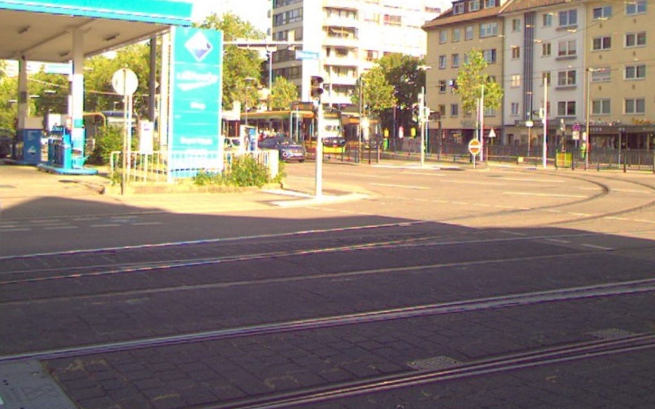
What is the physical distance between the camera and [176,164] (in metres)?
19.6

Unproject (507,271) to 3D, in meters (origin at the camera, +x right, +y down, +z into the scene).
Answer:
(1.78, 0.63, 7.95)

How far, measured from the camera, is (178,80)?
63.6 ft

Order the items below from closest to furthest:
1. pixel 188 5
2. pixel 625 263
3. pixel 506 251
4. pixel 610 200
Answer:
pixel 625 263 < pixel 506 251 < pixel 610 200 < pixel 188 5

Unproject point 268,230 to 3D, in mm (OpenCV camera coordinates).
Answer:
(-819, 331, 10837)

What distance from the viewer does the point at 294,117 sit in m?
50.7

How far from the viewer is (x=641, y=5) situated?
2638 inches

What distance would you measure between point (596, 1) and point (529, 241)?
2640 inches

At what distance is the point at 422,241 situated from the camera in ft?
32.4

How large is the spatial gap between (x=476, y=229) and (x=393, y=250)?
250cm

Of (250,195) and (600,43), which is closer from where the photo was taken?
(250,195)

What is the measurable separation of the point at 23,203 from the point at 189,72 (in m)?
6.08

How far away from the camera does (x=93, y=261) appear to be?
8096 millimetres

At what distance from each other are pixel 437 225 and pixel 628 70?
207ft

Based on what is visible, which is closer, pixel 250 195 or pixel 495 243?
pixel 495 243

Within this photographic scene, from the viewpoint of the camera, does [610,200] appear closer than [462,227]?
No

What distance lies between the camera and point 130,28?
1042 inches

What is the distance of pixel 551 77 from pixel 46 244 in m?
72.1

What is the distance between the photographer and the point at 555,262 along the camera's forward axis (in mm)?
8505

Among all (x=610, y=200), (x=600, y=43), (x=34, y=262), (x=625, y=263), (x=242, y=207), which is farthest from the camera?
(x=600, y=43)

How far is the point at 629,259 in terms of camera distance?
29.1 feet

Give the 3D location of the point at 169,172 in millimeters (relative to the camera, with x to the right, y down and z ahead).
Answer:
(-4134, -821, 20377)

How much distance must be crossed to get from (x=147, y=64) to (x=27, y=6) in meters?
11.4
